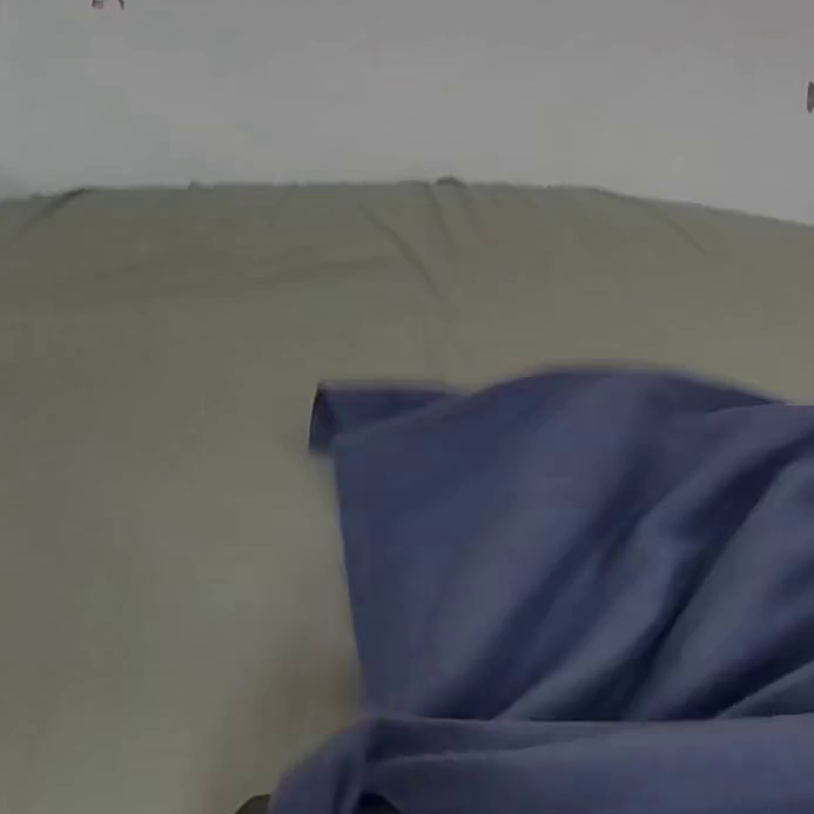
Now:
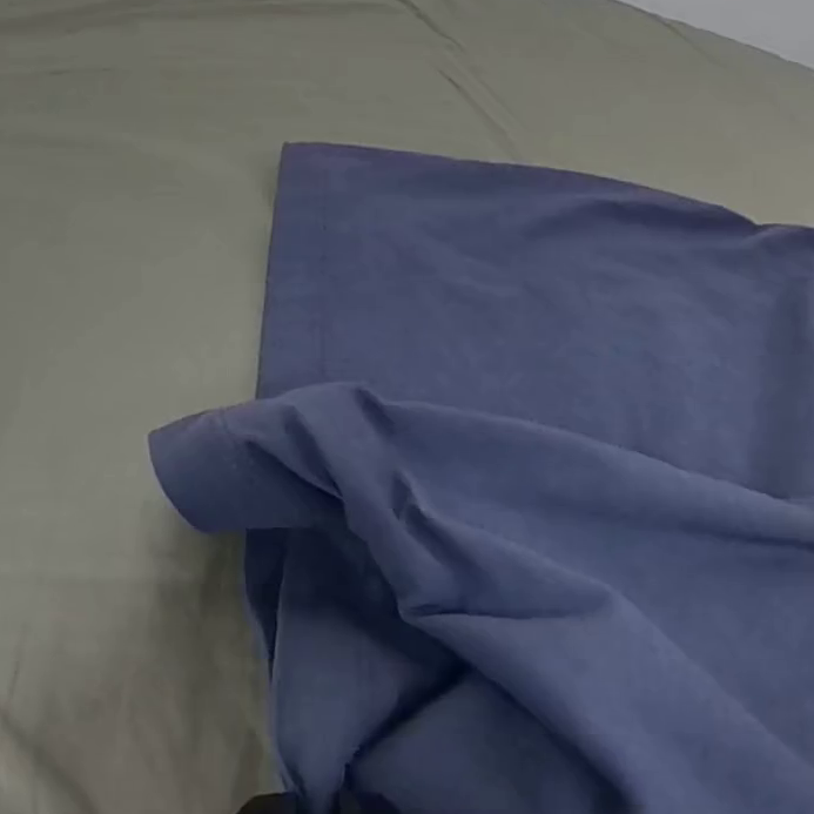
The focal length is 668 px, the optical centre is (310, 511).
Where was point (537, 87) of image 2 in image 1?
[524, 360]
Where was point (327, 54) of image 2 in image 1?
[322, 344]
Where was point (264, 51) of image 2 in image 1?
[264, 343]
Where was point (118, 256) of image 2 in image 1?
[121, 631]
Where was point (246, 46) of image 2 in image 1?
[247, 336]
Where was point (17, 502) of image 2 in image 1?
out of view
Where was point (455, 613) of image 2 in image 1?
out of view
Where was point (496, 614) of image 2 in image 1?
out of view
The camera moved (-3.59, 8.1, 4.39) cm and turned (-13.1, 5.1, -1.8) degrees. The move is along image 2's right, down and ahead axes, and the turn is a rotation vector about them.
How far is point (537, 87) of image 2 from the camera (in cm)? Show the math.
In image 1: (524, 360)
Lens distortion: too large to triangulate
Estimated depth ≈ 35.8 cm
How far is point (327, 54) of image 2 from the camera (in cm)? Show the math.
In image 1: (322, 344)
Lens distortion: too large to triangulate
Estimated depth ≈ 36.7 cm
